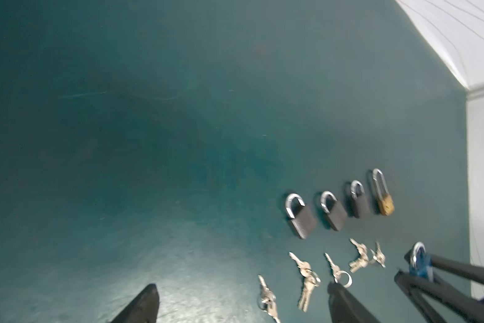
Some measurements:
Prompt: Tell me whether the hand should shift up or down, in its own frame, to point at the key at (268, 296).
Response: Down

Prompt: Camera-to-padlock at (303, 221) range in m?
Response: 0.257 m

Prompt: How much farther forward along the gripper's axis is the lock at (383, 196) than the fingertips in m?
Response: 0.243 m

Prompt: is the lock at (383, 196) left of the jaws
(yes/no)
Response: No

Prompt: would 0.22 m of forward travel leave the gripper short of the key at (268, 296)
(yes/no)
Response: No

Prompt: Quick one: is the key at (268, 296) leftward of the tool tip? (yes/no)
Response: No

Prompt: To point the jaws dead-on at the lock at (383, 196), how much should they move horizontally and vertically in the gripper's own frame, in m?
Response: 0.246 m to the right; 0.100 m down

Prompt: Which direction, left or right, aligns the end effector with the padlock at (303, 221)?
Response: Right

